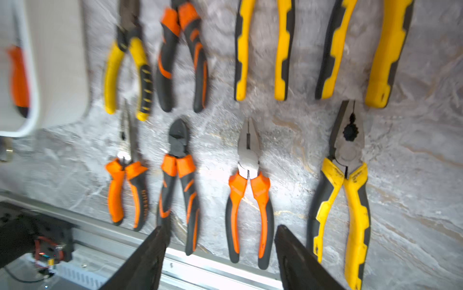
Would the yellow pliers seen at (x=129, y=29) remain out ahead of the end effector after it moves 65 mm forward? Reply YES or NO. YES
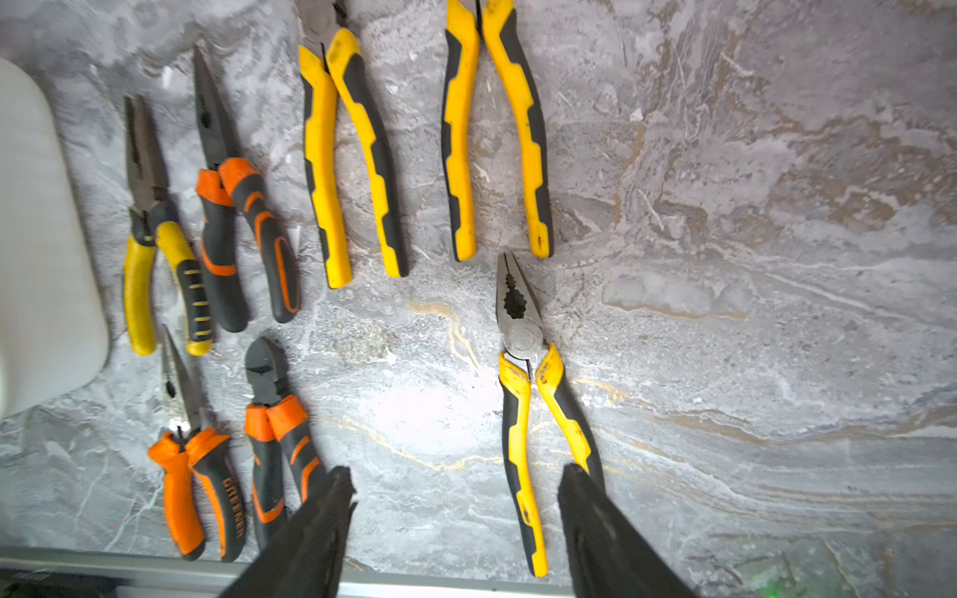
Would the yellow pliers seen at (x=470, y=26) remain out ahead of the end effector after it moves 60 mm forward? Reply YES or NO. YES
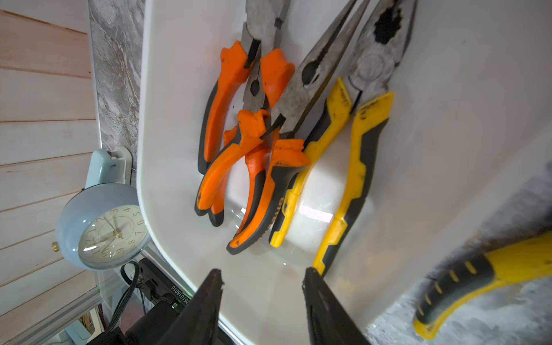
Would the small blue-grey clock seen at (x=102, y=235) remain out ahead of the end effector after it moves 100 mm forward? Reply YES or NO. NO
